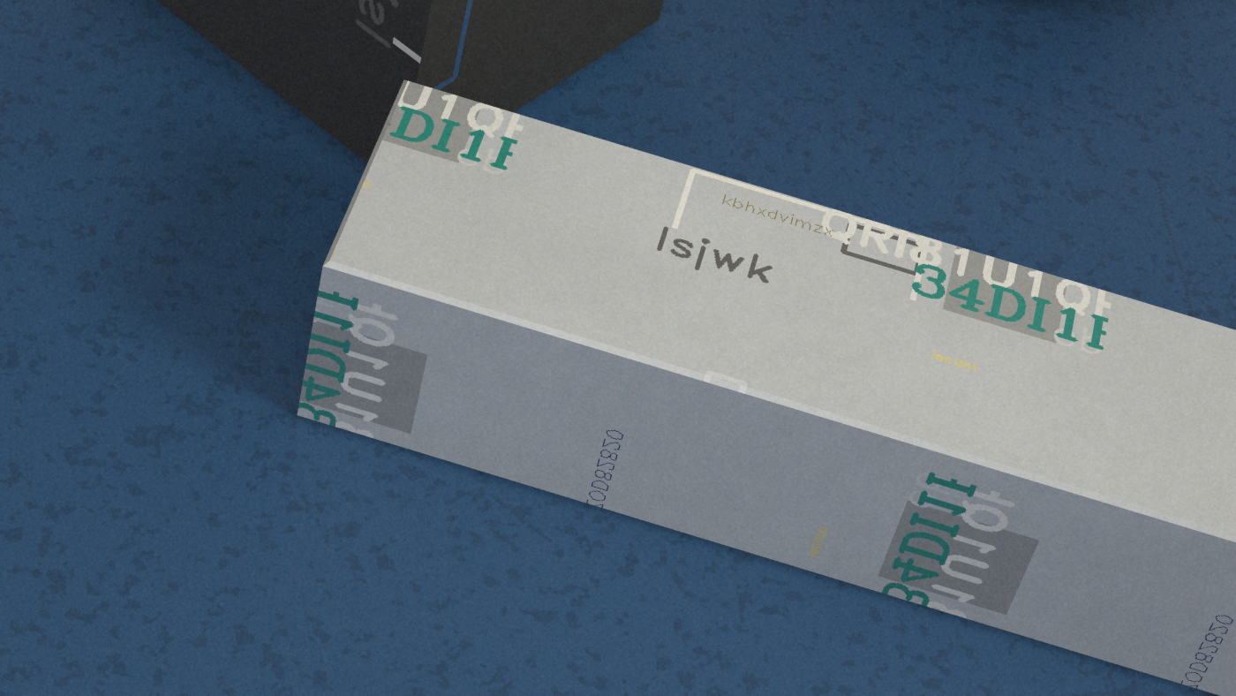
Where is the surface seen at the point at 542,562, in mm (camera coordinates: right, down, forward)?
(-12, 35, 506)

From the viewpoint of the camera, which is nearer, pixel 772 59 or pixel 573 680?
pixel 573 680

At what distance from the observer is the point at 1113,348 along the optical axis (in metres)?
0.511

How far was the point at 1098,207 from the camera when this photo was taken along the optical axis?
59.1cm

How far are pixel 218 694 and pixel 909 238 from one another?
0.449 feet

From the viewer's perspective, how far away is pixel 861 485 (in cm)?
49.8

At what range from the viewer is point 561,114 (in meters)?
0.580

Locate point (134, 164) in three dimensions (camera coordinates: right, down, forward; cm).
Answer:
(-8.5, -3.2, 55.1)

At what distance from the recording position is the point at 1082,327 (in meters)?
0.513

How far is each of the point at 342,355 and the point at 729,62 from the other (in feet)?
0.420

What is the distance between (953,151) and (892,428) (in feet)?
0.385

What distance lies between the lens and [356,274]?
1.612ft

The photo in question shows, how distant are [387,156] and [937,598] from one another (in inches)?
4.52

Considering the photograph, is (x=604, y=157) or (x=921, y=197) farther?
(x=921, y=197)

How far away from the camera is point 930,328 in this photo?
50.7 centimetres

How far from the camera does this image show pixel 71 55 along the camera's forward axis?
0.566 metres

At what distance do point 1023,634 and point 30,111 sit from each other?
196 mm

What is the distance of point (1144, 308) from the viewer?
0.519 m

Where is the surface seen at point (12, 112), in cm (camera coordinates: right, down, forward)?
(-10.7, -4.1, 55.4)

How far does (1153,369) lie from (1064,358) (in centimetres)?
1.5
